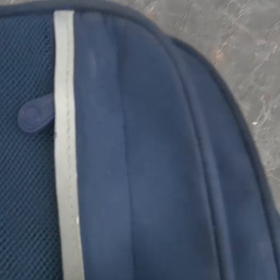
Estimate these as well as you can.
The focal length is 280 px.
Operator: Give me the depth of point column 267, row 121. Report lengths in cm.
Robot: 33.6
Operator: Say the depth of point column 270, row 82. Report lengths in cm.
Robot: 36.2
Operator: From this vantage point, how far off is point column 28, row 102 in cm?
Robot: 12.9
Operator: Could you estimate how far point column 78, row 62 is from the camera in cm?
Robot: 13.3
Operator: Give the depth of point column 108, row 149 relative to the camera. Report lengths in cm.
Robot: 12.0
